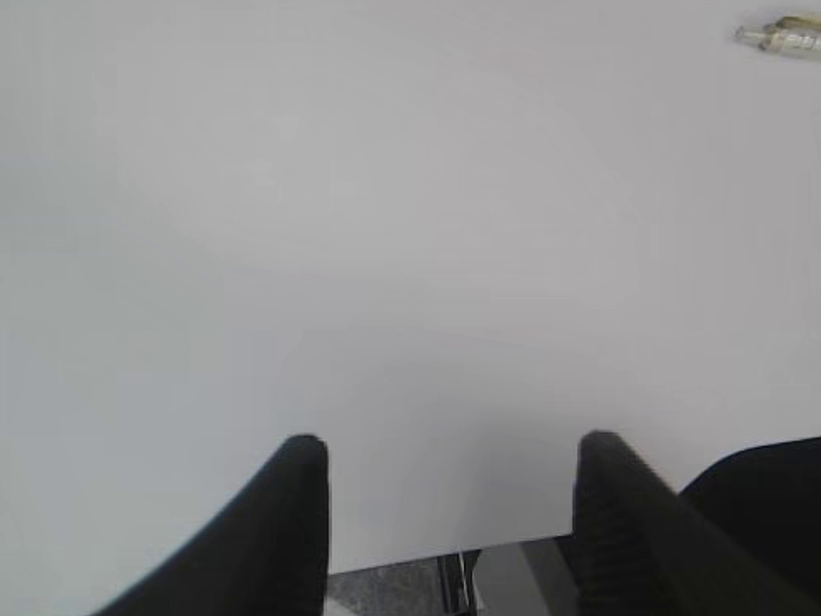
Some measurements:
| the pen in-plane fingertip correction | 148 millimeters to the right and 42 millimeters up |
